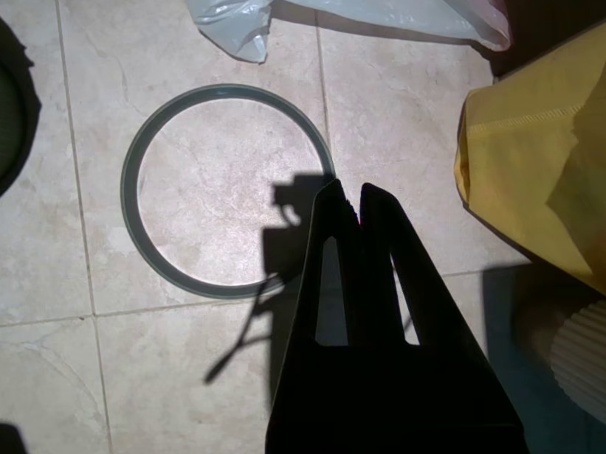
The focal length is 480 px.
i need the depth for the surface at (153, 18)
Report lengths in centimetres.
56.7 cm

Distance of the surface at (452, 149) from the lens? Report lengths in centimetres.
59.4 cm

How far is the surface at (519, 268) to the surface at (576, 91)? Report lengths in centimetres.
28.9 cm

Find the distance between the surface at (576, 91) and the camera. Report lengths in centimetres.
38.2 cm

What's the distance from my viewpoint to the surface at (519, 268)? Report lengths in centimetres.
61.0 cm

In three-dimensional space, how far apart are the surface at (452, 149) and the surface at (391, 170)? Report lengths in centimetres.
8.3 cm

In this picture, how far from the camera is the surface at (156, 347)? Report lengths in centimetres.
59.2 cm

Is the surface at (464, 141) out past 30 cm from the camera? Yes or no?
yes

